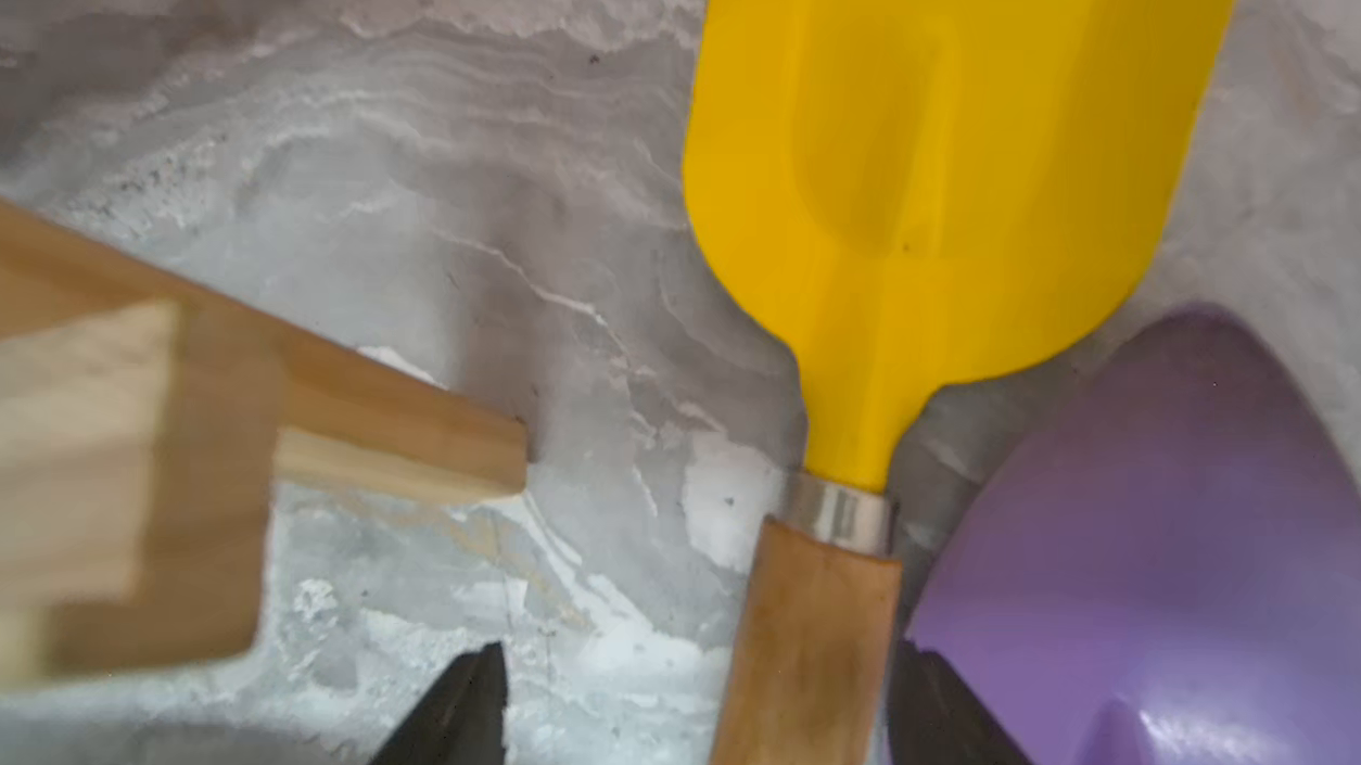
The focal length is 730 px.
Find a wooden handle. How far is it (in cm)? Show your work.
Location: (787, 716)
Endpoints: (718, 725), (865, 757)
Span in pixels = sqrt((865 - 718)**2 + (757 - 725)**2) = 150 px
Physical span ~ 2.1 cm
Depth = focal length * physical span / span in pixels = 730 * 2.1 / 150 = 10.2 cm
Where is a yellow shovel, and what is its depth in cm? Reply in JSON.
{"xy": [967, 63], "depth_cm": 11.0}
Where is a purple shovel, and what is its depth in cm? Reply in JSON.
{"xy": [1170, 591], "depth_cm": 10.1}
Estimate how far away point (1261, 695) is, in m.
0.10
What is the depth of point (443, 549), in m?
0.13
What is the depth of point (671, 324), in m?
0.13
